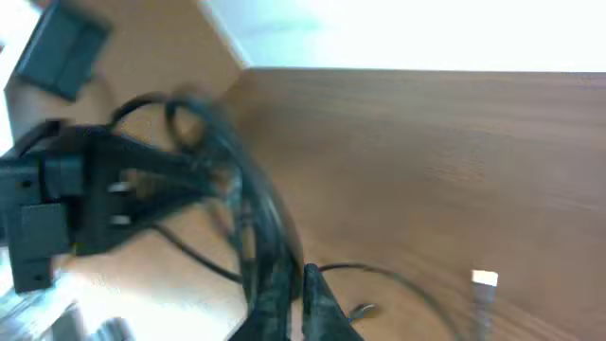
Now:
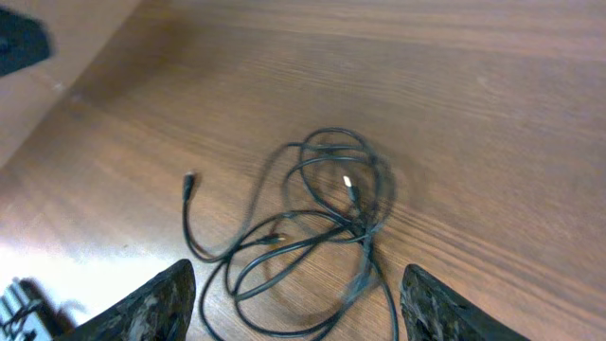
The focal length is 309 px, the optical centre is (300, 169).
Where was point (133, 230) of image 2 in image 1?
[214, 285]
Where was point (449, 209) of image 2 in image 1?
[531, 299]
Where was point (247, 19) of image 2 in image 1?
[324, 104]
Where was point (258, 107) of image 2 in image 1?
[334, 182]
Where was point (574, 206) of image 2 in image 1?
out of view
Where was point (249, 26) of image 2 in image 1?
[326, 110]
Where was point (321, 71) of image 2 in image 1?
[393, 153]
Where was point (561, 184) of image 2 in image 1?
out of view
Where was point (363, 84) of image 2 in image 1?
[434, 168]
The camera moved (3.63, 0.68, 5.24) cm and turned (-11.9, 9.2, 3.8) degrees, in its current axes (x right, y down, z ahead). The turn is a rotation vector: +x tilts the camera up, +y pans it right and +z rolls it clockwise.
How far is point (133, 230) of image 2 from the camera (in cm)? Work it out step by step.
In image 1: (214, 285)
Lens distortion: small
With the camera's turn undone = (214, 285) rotated by (11.9, -9.2, -3.8) degrees = (170, 227)
Shift in x = 170 - 133 = 37 px
Pixels from centre = 170 - 300 = -130 px
Depth = (focal length · move right - pixels from centre · move ahead) / shift = (309 · 3.63 - (-130) · 5.24) / 37 = (1121.67 - (-681.2)) / 37 = 1802.87 / 37 = 48.7 cm
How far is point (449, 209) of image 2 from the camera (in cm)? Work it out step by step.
In image 1: (531, 299)
Lens distortion: small
With the camera's turn undone = (531, 299) rotated by (11.9, -9.2, -3.8) degrees = (457, 209)
Shift in x = 457 - 449 = 8 px, too small to triangulate
Depth ≈ 32.7 cm
